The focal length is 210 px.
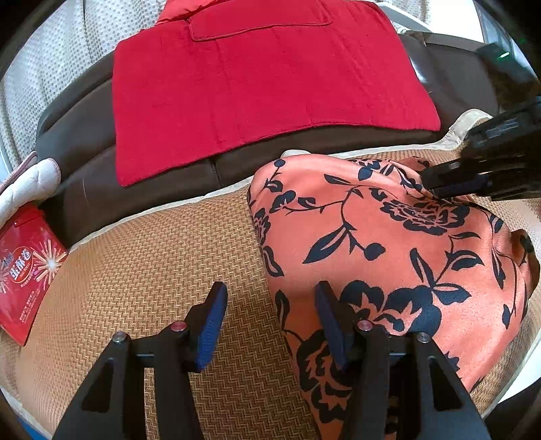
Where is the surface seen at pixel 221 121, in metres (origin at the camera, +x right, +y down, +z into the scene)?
(-0.102, -0.240, 0.395)

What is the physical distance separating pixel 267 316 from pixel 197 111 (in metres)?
0.426

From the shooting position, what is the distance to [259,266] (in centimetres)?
23.1

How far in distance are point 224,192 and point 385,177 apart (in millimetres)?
304

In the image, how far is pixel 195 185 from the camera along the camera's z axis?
17.54 inches

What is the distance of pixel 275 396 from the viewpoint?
5.20 inches

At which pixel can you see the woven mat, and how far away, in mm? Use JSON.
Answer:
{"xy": [152, 270], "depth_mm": 248}

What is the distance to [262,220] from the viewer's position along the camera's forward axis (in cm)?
21.0

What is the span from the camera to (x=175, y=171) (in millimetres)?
422

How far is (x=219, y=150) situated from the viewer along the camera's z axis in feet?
1.352

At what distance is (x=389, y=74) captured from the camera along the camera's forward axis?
0.381 metres

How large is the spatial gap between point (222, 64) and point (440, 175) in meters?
0.483

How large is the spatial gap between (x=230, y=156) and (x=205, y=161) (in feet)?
0.191

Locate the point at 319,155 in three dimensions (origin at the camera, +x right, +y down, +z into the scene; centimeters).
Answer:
(6.1, -9.4, 23.6)

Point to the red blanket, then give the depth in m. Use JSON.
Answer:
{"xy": [257, 88], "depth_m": 0.381}

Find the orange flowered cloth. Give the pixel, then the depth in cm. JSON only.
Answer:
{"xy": [389, 250], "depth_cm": 11.8}

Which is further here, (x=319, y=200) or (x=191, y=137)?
(x=191, y=137)

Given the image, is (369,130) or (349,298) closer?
(349,298)

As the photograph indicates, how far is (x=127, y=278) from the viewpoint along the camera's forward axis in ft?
0.798

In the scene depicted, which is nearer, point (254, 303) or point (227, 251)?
point (254, 303)
